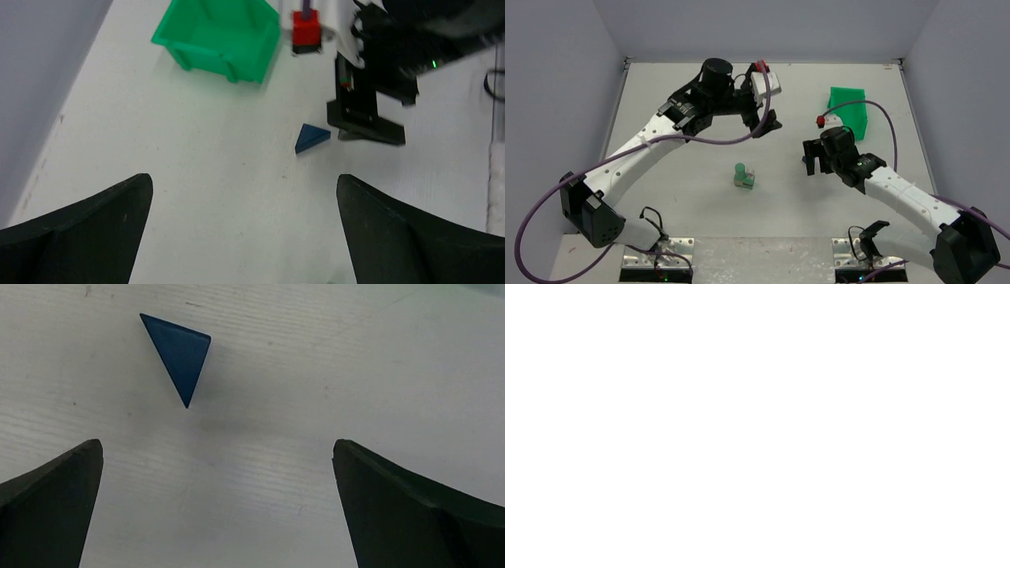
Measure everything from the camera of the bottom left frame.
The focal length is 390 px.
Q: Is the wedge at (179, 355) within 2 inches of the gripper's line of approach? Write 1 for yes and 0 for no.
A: 1
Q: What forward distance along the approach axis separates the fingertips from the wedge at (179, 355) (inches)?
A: 2.4
